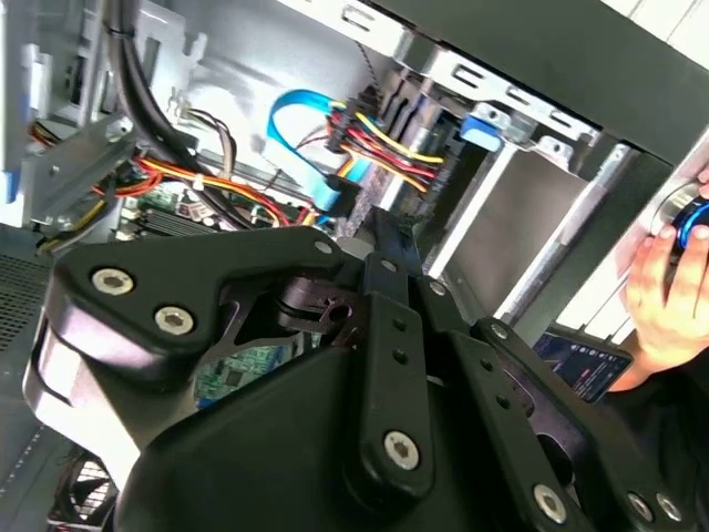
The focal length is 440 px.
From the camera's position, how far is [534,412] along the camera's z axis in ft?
0.347

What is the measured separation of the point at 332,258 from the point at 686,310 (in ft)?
1.347

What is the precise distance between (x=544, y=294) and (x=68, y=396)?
0.668 ft

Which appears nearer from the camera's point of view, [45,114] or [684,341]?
[45,114]

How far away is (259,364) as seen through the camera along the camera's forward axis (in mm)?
430

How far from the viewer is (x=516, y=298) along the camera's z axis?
22.5 cm

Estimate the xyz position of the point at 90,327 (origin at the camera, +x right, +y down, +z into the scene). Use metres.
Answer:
(-0.040, 0.010, 0.065)

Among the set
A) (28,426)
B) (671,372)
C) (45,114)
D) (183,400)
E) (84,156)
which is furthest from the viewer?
(671,372)

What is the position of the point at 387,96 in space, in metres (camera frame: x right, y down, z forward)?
(0.022, -0.109, 0.288)

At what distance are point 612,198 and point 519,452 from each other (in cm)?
16.2

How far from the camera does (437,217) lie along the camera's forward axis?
0.701 ft

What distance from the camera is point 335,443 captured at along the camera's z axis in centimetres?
6.9

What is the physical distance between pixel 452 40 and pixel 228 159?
0.169 metres

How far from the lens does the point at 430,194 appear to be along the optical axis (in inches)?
7.74

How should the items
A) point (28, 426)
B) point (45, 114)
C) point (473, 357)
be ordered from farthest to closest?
point (28, 426), point (45, 114), point (473, 357)

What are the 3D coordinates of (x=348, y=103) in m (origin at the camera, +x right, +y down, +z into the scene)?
(-0.002, -0.068, 0.185)

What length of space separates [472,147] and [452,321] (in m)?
0.112

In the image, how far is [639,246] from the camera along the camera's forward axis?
1.370 feet

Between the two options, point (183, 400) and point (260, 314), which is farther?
point (260, 314)

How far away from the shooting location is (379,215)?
0.493 ft

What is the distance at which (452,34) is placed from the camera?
15.6 centimetres

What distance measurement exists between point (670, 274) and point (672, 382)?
0.664ft

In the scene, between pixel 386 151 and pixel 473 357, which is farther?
pixel 386 151
